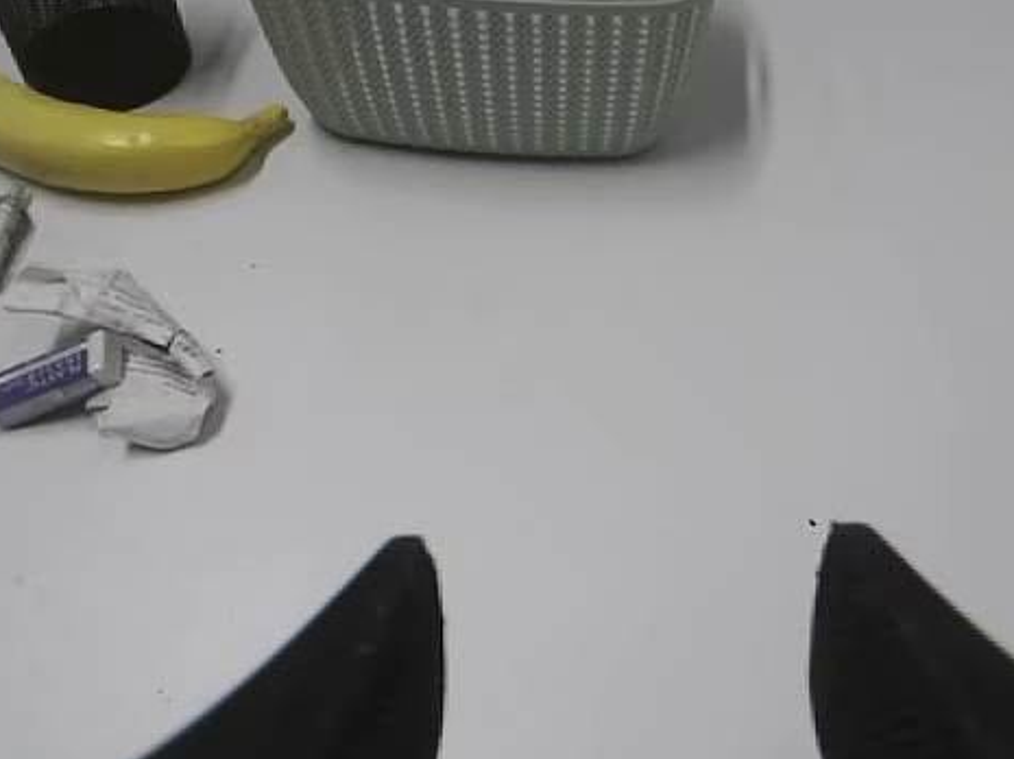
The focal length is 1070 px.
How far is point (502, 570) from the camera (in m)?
0.363
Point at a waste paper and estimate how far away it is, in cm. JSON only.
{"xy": [158, 411], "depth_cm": 39.6}
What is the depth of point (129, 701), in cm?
33.1
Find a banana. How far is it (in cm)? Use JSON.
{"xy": [97, 138], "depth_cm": 44.8}
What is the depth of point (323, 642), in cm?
9.2
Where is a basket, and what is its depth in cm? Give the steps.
Location: (485, 40)
Edges: (264, 33), (701, 33)
Span in pixels = 701 - 264 = 437 px
Physical span ≈ 18.2 cm
Depth = focal length × physical span / span in pixels = 1070 × 18.2 / 437 = 44.6 cm
